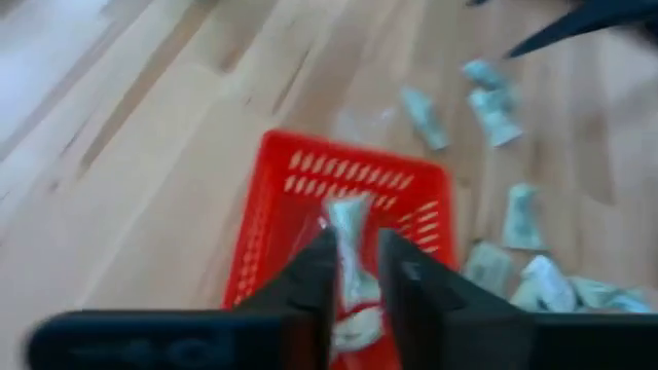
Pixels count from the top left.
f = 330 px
Check whether the distance from the camera to pixel (541, 116) exceeds 42 centimetres. Format: JSON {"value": false}
How far into the scene is pixel (285, 49), counting from the camera in centimeters? Roughly is fine. Format: JSON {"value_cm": 29}
From the viewpoint of this shot, is pixel (254, 88) under 40 centimetres away? Format: JSON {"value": true}
Give me the depth of pixel (457, 241). [centimeters] Roughly is fine. Format: JSON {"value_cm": 25}
Which is farther from the spot the photo was taken from, pixel (299, 283) or pixel (159, 210)? Format: JSON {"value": "pixel (159, 210)"}
Tell me the distance from the viewpoint to pixel (370, 331). [centimeters] Roughly is fine. Format: JSON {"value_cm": 19}
What's the distance between pixel (541, 116) and pixel (299, 283) in centimeters? Roughly is fine. Format: JSON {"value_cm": 35}
